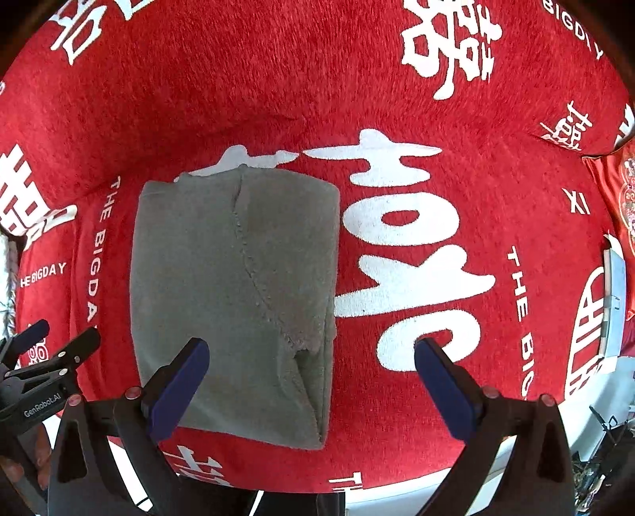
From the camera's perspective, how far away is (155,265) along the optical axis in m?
0.234

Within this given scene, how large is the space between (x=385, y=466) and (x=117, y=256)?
0.490 metres

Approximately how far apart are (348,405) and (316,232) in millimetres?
182

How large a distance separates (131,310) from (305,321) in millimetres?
212

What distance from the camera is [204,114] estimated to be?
0.242m

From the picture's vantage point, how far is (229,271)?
0.222 meters

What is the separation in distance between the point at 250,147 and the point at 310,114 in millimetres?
99

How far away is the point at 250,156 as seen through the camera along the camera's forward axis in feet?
1.017

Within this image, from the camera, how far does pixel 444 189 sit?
273 mm

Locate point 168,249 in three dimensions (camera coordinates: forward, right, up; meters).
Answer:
(0.237, -0.159, 0.025)

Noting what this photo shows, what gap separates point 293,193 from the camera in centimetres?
23.9

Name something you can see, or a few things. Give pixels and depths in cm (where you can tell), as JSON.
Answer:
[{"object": "grey-white panel", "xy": [612, 298]}, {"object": "garment", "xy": [222, 298], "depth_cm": 21.8}, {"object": "red cover", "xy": [397, 99], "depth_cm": 24.9}]

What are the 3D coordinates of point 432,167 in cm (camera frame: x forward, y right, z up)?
(28.2, 16.5, 14.3)

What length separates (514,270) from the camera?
25.1cm

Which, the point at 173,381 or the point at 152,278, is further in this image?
the point at 152,278

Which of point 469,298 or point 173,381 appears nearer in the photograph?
point 173,381

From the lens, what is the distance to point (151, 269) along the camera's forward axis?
23.4 centimetres
